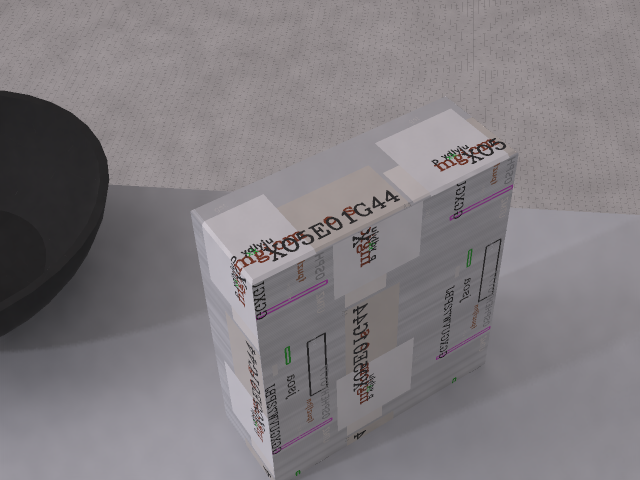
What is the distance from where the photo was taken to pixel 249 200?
0.723 feet

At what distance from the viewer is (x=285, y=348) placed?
224 millimetres

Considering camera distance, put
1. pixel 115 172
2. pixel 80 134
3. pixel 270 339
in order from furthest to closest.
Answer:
pixel 115 172, pixel 80 134, pixel 270 339

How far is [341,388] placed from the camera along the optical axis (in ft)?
0.823

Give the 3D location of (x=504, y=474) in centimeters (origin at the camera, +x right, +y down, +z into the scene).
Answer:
(5.2, 6.6, 26.5)

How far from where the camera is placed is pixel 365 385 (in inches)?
10.12

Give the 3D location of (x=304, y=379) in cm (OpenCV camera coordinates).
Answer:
(-0.4, 3.5, 23.8)

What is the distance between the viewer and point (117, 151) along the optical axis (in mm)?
1492

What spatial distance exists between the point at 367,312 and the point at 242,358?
33 millimetres

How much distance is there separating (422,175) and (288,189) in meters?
0.032

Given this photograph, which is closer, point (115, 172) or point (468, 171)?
point (468, 171)

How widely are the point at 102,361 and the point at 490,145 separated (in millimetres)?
143

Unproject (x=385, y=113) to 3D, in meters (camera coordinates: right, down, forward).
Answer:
(0.108, -0.208, 1.541)

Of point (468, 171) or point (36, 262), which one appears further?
point (36, 262)

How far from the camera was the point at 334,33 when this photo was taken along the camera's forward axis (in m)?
1.709

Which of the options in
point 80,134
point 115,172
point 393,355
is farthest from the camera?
point 115,172

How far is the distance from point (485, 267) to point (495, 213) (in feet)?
0.066

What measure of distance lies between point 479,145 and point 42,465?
0.507ft

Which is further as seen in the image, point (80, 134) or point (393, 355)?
point (80, 134)

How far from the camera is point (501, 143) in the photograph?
0.232m

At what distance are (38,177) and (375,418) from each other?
15.5cm

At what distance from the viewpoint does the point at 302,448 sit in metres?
0.258

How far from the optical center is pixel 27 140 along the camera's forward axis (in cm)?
34.0
